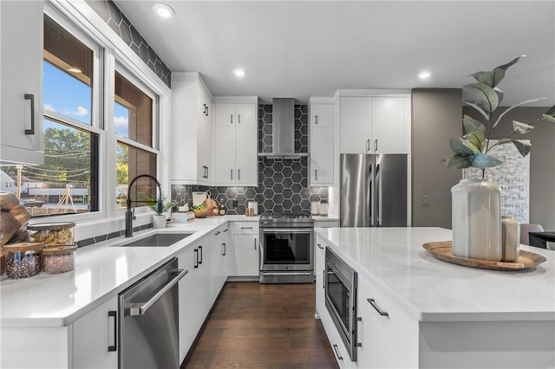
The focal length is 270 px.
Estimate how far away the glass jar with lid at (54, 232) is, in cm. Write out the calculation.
Opposite edges: (29, 235), (74, 233)
True size ~ 19.9 cm
Size in pixels = sqrt((74 - 29)**2 + (235 - 233)**2) = 45 px
Distance = focal length * true size / size in pixels = 270 * 19.9 / 45 = 119.4 cm
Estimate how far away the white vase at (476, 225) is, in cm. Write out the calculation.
Opposite edges: (475, 179), (476, 259)
True size ~ 32.7 cm
Size in pixels = sqrt((476 - 475)**2 + (259 - 179)**2) = 80 px
Distance = focal length * true size / size in pixels = 270 * 32.7 / 80 = 110.4 cm
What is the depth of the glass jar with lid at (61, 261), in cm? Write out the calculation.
Opposite edges: (42, 260), (74, 260)
True size ~ 13.6 cm
Size in pixels = 74 - 42 = 32 px
Distance = focal length * true size / size in pixels = 270 * 13.6 / 32 = 114.8 cm
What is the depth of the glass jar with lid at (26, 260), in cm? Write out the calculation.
Opposite edges: (5, 260), (42, 260)
True size ~ 14.4 cm
Size in pixels = 42 - 5 = 37 px
Distance = focal length * true size / size in pixels = 270 * 14.4 / 37 = 105.1 cm
